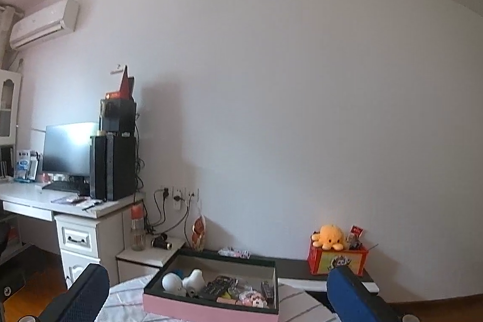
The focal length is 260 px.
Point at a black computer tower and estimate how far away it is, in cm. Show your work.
Pixel: (111, 154)
Edges: (113, 134), (113, 200)
Size in the image = 200 - 134 = 66 px
Real size ≈ 35.6 cm
Distance = focal length · real size / size in the image = 260 · 35.6 / 66 = 140.2 cm
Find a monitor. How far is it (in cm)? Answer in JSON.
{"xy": [67, 142], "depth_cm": 155.9}
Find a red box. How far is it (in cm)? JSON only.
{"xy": [321, 261], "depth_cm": 131.9}
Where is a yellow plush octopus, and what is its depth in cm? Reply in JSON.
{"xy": [330, 238], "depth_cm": 131.1}
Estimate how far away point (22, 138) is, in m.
1.845
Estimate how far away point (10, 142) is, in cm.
181.0
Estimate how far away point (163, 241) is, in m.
1.506
